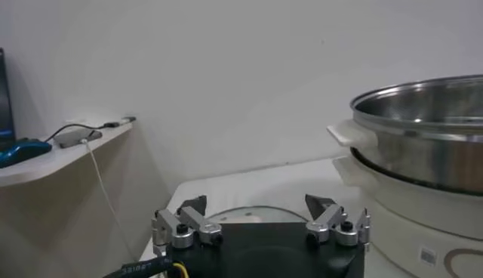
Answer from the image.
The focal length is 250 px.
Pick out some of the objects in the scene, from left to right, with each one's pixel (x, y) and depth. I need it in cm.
- black monitor: [7, 129], 67.0 cm
- blue computer mouse: [22, 151], 45.7 cm
- white electric cooker: [286, 187], 62.1 cm
- stainless steel steamer pot: [429, 133], 25.2 cm
- white electric cooker: [429, 233], 29.0 cm

